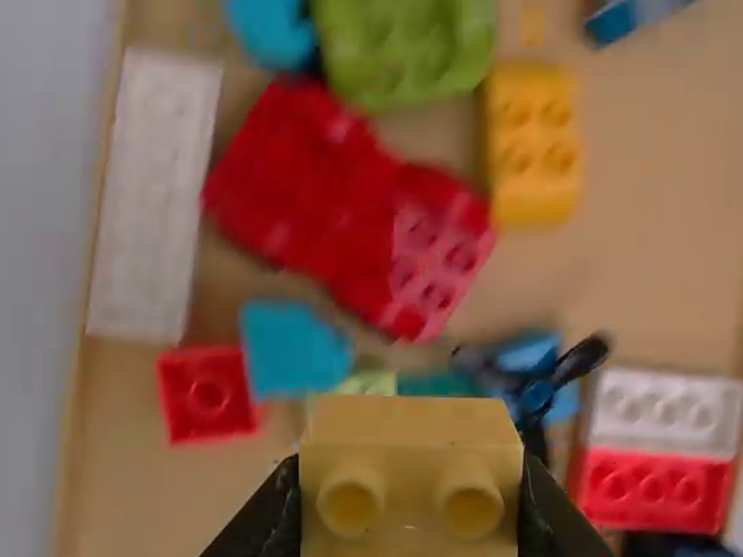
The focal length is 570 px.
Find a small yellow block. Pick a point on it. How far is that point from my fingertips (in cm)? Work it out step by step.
Where the fingertips would meet: pixel (397, 489), depth ≈ 9.5 cm
Small yellow block: pixel (534, 163), depth ≈ 20.2 cm
Forward = object depth - fingertip depth = 20.2 - 9.5 = 10.7 cm
Right of the fingertips ≈ 5.0 cm
Down from the fingertips ≈ -7.8 cm
Straight-line distance = sqrt(forward^2 + right^2 + down^2) = sqrt(10.7^2 + 5.0^2 + (-7.8)^2) = 14.2 cm
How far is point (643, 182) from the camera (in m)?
0.23
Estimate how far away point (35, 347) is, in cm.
20.8
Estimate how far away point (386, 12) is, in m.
0.18
